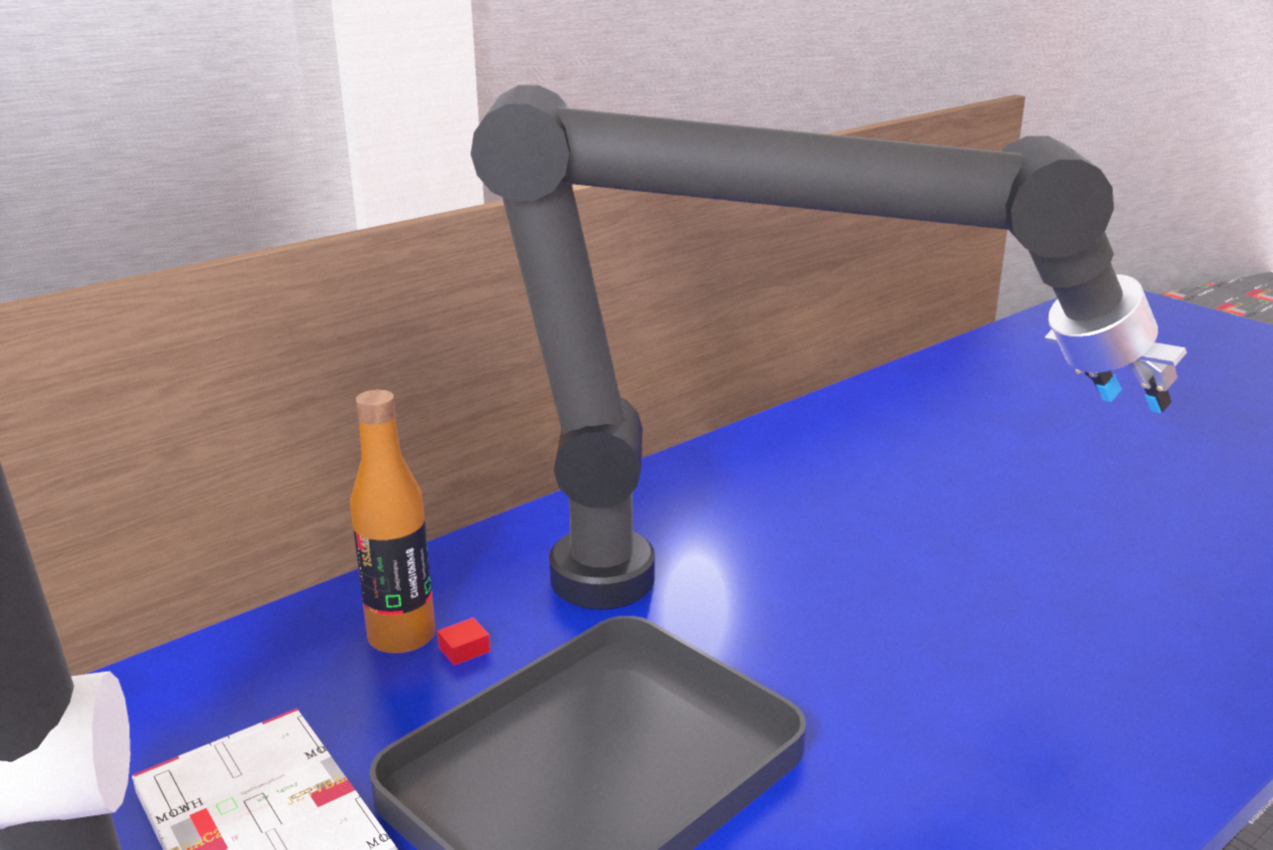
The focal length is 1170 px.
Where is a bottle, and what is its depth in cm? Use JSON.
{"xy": [390, 534], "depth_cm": 96.5}
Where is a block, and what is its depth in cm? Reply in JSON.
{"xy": [463, 641], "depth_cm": 100.1}
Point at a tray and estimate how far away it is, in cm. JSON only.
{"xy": [593, 750], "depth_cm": 89.9}
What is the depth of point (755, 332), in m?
1.694
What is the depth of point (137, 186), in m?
2.774
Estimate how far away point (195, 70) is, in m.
2.727
